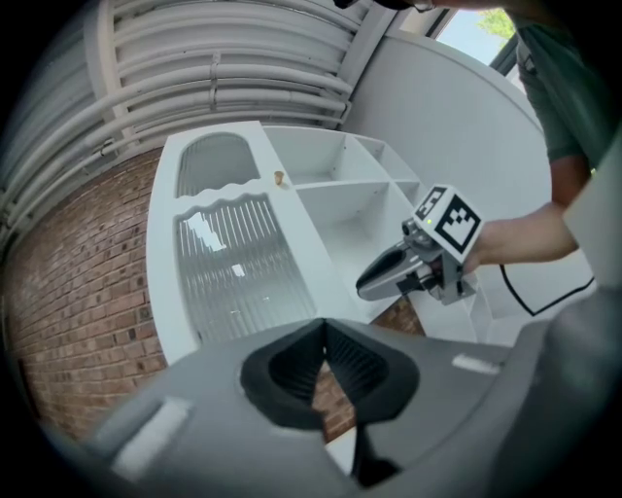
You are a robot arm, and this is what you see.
(1) Can you measure the point at <244, 156> to the point at <216, 155>? I need it in millimeters. Format: JSON
Solution: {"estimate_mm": 76}
(2) Tell me whether the point at <185, 254> is closer to the camera than the point at <216, 155>. Format: JSON
Solution: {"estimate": true}
(3) Depth reading at the door @ <233, 272>? I need it in millimeters. Format: JSON
Solution: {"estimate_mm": 223}
